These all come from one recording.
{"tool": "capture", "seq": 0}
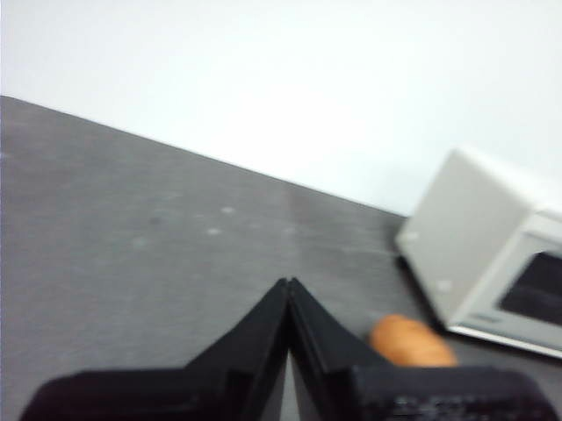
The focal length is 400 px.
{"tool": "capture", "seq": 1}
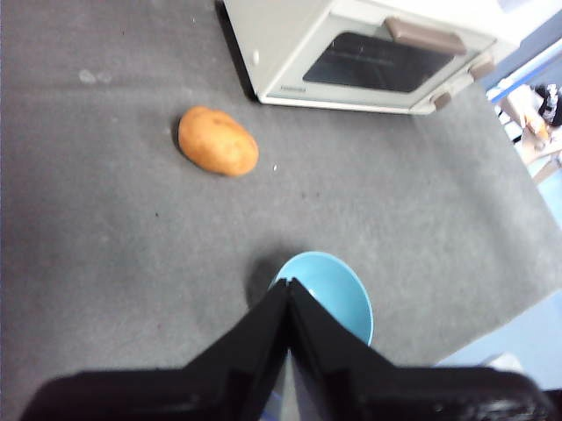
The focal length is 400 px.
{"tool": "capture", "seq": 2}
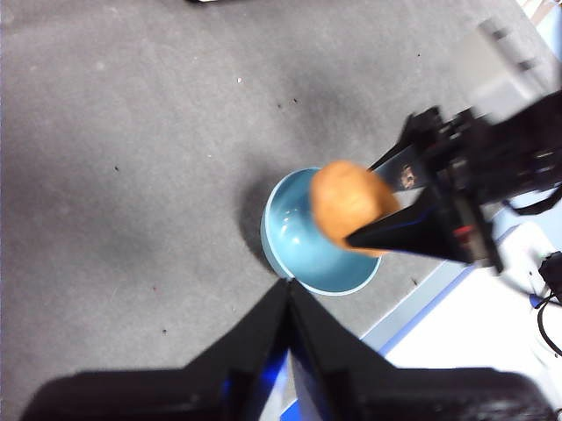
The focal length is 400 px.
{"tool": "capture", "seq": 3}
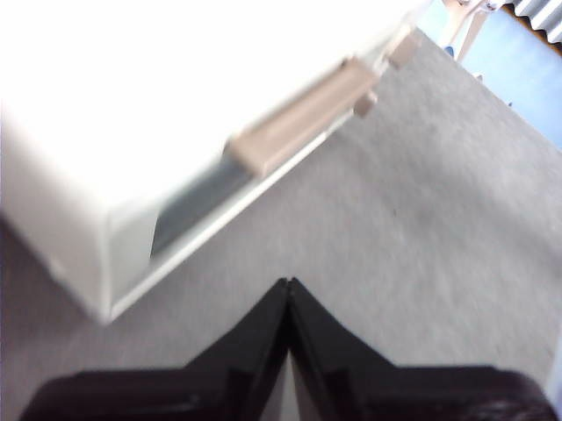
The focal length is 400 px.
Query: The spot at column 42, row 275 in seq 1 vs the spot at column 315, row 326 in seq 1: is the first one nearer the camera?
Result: No
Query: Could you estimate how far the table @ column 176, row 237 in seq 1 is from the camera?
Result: ~40.6 cm
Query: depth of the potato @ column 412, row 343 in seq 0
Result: ~39.8 cm
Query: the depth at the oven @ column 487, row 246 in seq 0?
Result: ~46.2 cm
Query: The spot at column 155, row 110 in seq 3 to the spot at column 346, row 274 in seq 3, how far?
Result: ~29.6 cm
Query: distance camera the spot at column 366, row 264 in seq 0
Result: ~61.2 cm
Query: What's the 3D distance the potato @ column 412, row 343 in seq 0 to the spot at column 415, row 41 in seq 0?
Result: ~52.0 cm
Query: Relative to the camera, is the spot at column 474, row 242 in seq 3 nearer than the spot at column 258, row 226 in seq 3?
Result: No
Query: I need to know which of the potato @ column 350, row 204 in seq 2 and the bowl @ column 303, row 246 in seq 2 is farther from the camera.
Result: The bowl
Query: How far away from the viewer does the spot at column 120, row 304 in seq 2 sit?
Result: ~31.7 cm
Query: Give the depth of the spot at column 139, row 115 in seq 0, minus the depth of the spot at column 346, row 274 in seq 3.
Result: 26.6 cm
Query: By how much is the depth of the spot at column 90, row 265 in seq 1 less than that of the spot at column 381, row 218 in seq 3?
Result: 13.4 cm
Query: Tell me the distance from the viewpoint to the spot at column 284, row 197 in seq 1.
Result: ~50.2 cm
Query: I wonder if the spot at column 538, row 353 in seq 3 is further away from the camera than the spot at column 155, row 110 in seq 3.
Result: Yes
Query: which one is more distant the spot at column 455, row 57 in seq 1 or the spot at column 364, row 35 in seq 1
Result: The spot at column 455, row 57 in seq 1
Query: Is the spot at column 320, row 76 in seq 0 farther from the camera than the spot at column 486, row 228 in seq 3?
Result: Yes
